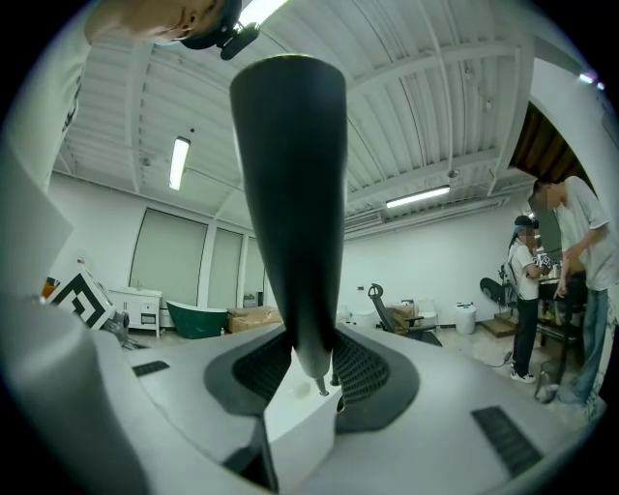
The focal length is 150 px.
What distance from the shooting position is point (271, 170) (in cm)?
4.0

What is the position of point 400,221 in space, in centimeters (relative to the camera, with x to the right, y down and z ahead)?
(215.9, -68.3, 317.7)

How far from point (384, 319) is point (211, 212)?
4064mm

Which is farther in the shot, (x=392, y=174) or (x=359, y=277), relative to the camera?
(x=359, y=277)

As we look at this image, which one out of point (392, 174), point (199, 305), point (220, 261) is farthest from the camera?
point (220, 261)

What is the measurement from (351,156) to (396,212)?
225.7 centimetres

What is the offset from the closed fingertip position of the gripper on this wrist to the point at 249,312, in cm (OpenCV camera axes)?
(-129.1, 125.1, 265.2)

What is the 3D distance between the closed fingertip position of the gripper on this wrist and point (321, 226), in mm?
84

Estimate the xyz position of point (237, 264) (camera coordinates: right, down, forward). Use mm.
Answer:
(-2047, 397, 3762)

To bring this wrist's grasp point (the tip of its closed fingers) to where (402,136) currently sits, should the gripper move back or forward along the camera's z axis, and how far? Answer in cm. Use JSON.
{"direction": "forward", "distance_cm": 142.0}

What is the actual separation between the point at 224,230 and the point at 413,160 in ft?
14.705

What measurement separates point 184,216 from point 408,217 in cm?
550.8

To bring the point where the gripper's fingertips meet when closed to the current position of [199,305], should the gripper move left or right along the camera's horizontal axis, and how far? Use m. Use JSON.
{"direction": "left", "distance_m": 2.579}

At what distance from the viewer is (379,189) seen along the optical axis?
243.5cm

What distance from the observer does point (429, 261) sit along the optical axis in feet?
9.443

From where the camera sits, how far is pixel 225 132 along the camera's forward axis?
146.7cm

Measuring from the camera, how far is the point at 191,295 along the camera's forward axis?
275.3 cm

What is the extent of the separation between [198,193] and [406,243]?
16.554 feet

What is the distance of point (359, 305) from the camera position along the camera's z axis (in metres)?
3.805

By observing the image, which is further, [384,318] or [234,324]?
[234,324]

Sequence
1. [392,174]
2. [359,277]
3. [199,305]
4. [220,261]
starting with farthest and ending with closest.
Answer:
[359,277] → [220,261] → [199,305] → [392,174]

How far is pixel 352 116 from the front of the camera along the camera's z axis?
1.373m

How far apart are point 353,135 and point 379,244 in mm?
2900

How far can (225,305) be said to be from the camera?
3325mm

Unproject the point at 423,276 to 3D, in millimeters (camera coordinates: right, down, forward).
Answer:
(2621, 611, 2918)

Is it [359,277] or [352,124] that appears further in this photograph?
[359,277]

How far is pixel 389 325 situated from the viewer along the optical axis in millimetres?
1239
